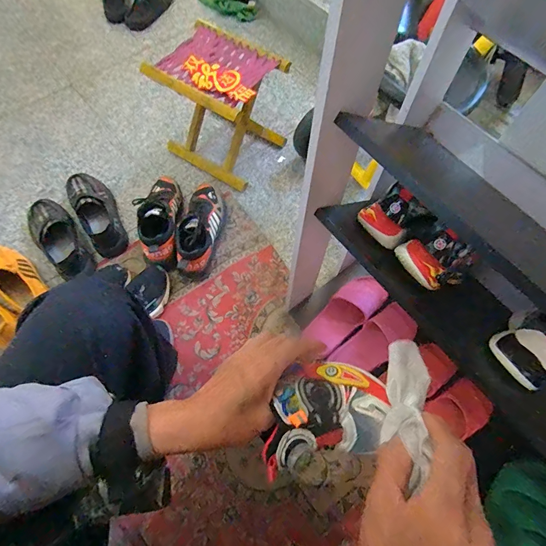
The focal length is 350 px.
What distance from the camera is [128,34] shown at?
49.04 inches

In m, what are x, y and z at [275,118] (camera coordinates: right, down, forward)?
(0.008, -0.491, 1.122)

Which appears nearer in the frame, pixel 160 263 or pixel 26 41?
pixel 160 263

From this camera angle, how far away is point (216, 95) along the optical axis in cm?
78.3

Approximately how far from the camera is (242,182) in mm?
999

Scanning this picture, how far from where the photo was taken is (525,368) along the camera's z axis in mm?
422

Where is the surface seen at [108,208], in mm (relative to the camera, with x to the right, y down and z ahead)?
(-420, -163, 900)

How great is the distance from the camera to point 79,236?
0.86 m

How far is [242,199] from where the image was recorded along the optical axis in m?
0.98

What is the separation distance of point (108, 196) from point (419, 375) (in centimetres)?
89.6

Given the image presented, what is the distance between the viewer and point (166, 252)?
2.753ft

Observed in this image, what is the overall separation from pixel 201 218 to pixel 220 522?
639 millimetres

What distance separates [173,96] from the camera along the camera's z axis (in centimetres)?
112.6

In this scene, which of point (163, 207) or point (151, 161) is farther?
point (151, 161)

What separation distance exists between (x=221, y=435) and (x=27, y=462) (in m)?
0.15

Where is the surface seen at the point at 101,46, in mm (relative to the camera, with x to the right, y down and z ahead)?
(-578, -765, 1194)

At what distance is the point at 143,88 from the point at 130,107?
0.08m

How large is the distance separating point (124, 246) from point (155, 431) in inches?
27.39

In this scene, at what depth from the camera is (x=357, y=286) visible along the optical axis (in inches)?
31.92

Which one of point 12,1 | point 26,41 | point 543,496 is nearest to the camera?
point 543,496

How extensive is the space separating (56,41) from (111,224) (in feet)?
2.71

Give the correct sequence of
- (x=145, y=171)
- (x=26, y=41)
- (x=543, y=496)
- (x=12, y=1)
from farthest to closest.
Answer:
(x=12, y=1)
(x=26, y=41)
(x=145, y=171)
(x=543, y=496)

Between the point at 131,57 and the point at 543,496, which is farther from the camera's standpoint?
the point at 131,57
